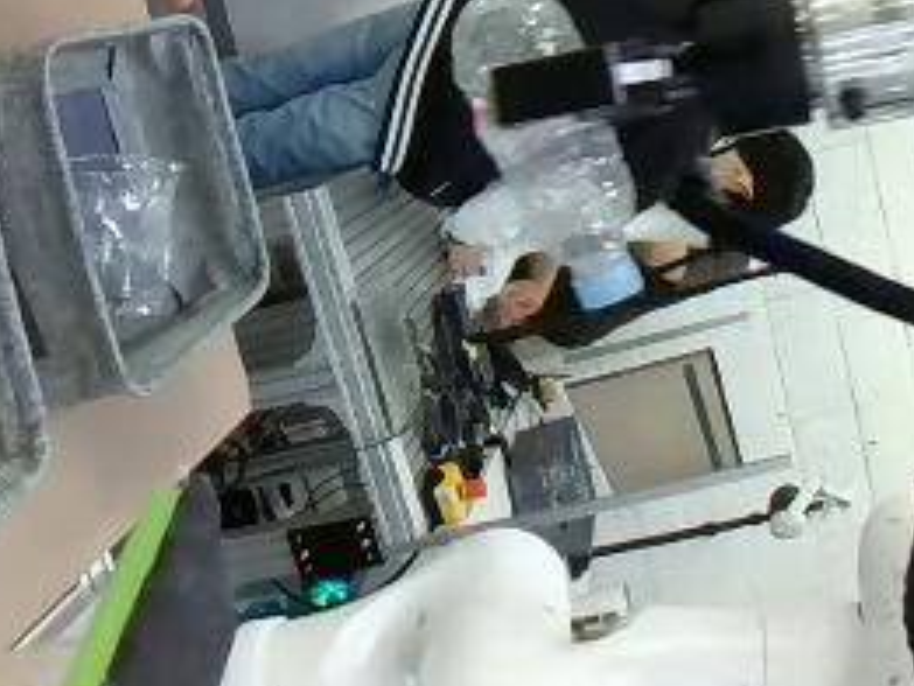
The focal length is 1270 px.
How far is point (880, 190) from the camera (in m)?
3.461
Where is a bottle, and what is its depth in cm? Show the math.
Pixel: (569, 180)
Edges: (500, 167), (603, 124)
Size in pixels = sqrt((603 - 500)^2 + (167 - 124)^2) = 112 px
True size ≈ 5.2 cm
Depth = focal length * true size / size in pixels = 1270 * 5.2 / 112 = 59.0 cm
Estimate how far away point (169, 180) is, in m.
0.980
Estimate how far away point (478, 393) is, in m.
2.699
